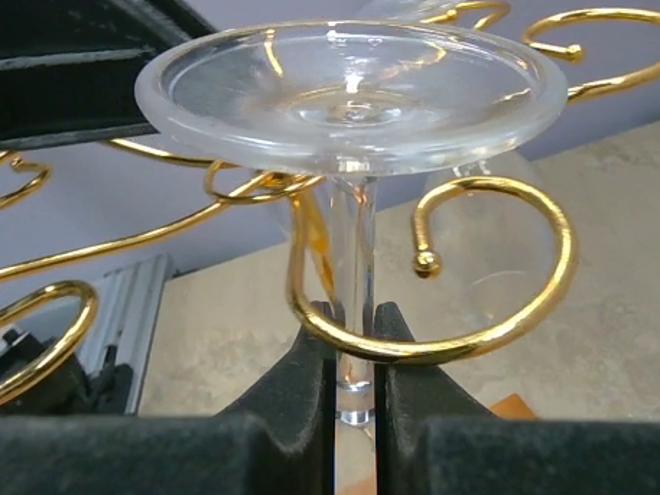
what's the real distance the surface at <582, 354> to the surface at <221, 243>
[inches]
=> It's about 19.3 in.
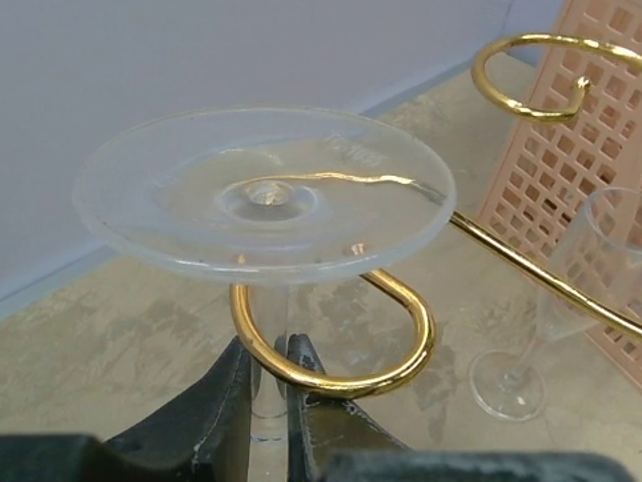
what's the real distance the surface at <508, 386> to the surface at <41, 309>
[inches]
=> It's about 17.0 in.
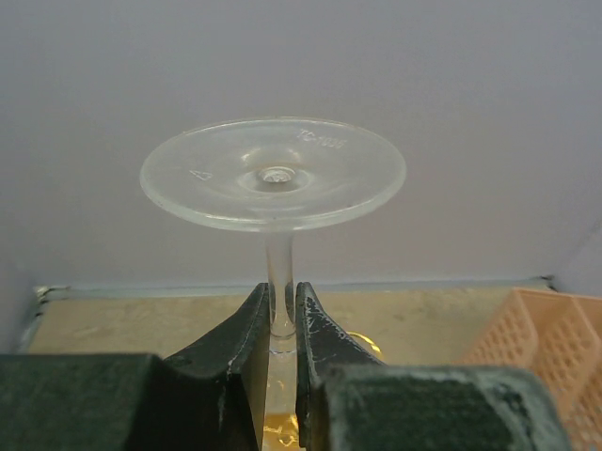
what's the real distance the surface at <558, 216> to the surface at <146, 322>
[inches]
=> It's about 34.4 in.
